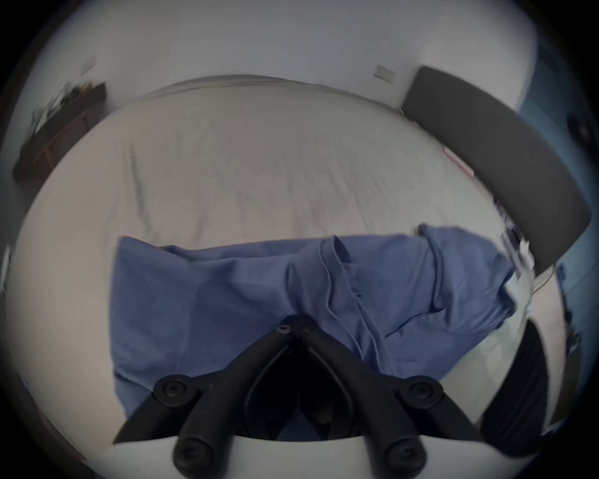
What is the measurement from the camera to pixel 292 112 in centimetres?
37.5

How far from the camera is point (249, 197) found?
0.587ft

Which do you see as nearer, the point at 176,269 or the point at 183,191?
the point at 176,269

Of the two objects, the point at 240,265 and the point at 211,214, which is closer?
the point at 240,265

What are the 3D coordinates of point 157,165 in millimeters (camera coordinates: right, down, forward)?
(-204, -108, 186)

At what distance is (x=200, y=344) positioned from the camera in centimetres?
9.6

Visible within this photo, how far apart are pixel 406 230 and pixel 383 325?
4.98 inches

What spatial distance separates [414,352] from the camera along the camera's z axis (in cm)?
11.8

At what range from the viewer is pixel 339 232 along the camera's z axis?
17.3 cm

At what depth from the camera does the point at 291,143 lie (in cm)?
26.6

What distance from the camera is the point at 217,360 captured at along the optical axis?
0.093 m

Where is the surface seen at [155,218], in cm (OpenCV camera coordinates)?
(-14.8, -2.2, 14.1)

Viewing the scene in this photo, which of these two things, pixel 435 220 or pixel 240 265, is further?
pixel 435 220

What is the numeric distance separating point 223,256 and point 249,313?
0.049m

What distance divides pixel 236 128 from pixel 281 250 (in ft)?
0.891

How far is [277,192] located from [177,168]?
0.144m

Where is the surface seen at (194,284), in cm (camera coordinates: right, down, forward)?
(-7.9, 3.4, 11.5)

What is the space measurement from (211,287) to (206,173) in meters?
0.146

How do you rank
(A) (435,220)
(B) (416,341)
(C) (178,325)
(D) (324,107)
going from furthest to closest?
(D) (324,107) > (A) (435,220) > (B) (416,341) > (C) (178,325)

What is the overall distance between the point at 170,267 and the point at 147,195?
0.114 m

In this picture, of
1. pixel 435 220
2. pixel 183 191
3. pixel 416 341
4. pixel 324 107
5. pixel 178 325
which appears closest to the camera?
pixel 178 325

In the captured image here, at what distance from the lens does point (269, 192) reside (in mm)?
188

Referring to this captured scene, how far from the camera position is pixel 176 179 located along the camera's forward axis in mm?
176
